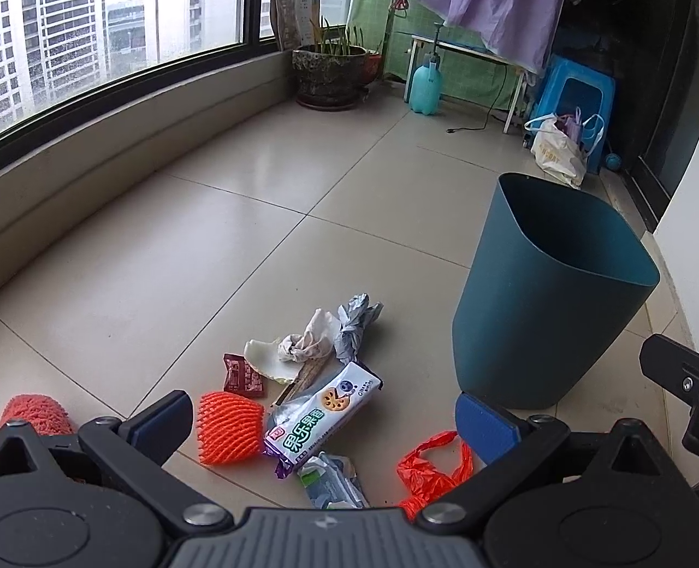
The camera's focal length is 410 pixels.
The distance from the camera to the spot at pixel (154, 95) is 35in.
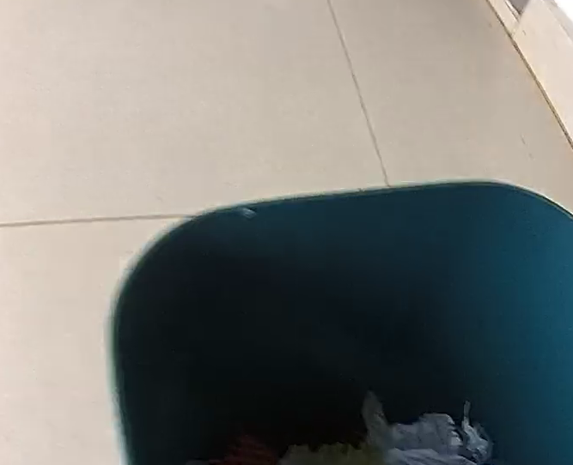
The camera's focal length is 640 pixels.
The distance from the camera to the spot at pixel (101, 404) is 19in.
